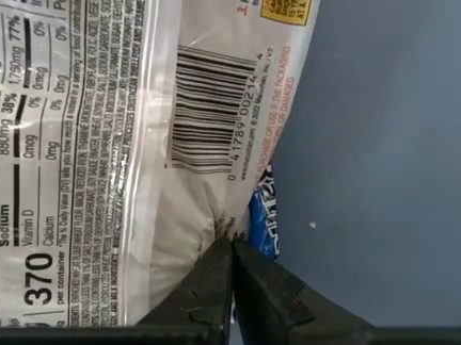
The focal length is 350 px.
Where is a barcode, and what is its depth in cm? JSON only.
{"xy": [212, 74], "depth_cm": 9.2}
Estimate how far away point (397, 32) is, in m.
0.091
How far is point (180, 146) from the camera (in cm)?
9.4
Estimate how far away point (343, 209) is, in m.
0.095
